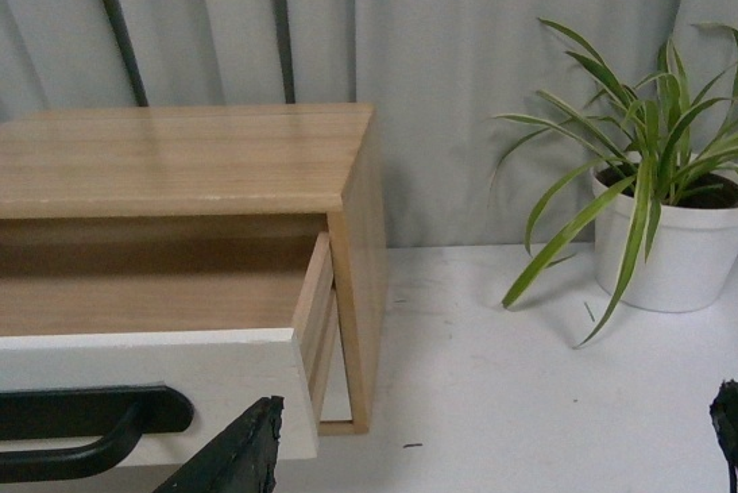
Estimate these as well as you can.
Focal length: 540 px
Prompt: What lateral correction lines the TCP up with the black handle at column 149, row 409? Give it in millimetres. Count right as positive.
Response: -140

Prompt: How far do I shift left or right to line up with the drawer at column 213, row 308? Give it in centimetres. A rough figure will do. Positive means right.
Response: -16

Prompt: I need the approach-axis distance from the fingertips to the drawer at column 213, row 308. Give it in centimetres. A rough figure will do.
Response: 24

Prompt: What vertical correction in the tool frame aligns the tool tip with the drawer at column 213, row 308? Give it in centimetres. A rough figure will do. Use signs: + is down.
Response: 13

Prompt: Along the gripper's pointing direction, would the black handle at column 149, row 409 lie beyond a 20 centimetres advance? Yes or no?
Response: No

